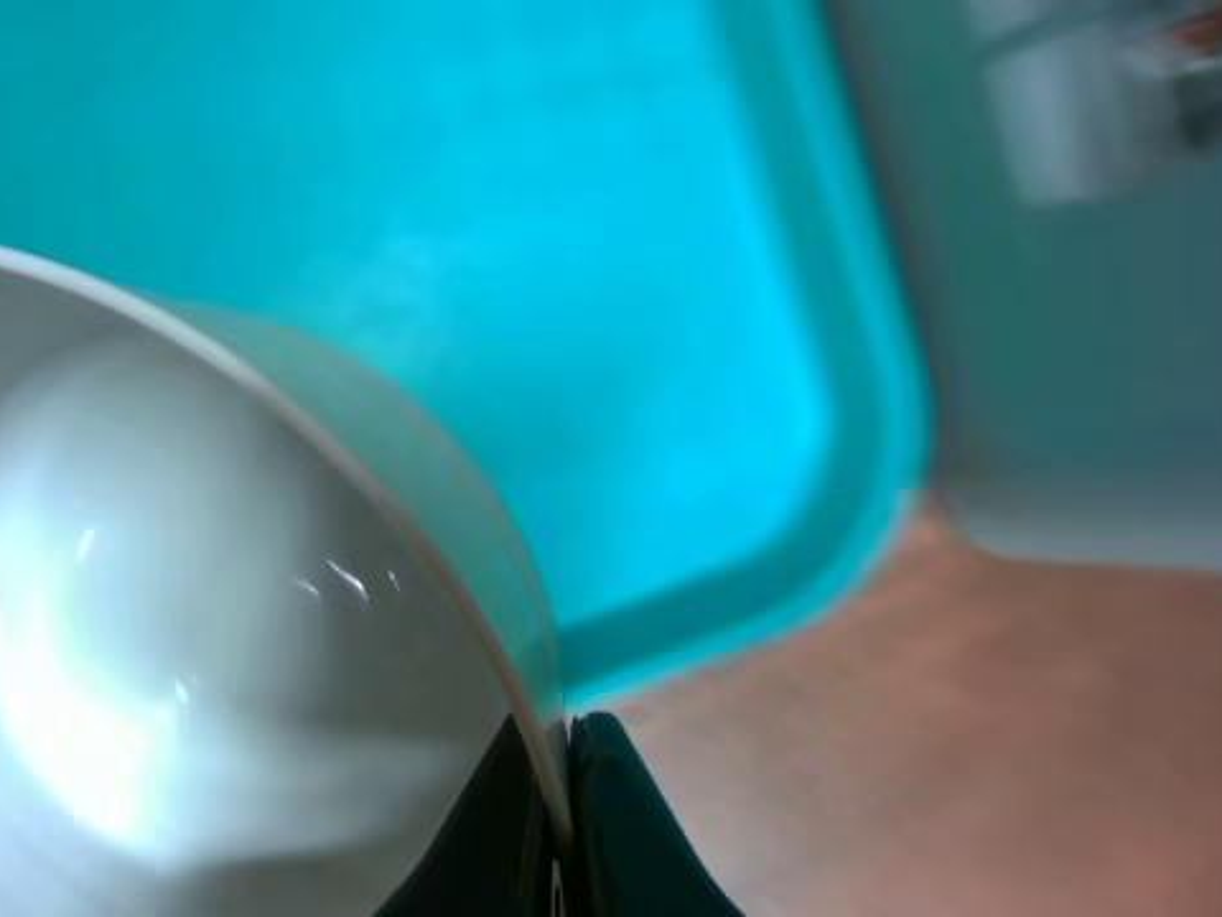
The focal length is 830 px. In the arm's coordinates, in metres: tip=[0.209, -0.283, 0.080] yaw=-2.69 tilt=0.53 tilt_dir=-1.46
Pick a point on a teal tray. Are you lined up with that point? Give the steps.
Teal tray: at (520, 189)
Going straight down, the gripper lands at: (484, 631)
Gap right in the picture ≈ 0.006 m
Gap up in the picture ≈ 0.097 m
Picture right, in the arm's axes = (cos(yaw), sin(yaw)) = (cos(-2.69), sin(-2.69)) = (-0.900, -0.436)
Picture up, in the arm's axes = (-sin(yaw), cos(yaw)) = (0.436, -0.900)
Move = gap right × picture right + gap up × picture up = 0.006 × (-0.900, -0.436) + 0.097 × (0.436, -0.900) = (0.037, -0.090) m
Goal = tip + move = (0.209, -0.283) + (0.037, -0.090) = (0.246, -0.373) m
Length of the move = √(0.037² + (-0.090)²) = 0.097 m
Lined up (within 0.02 m)? 0.097 ≥ 0.02, so no
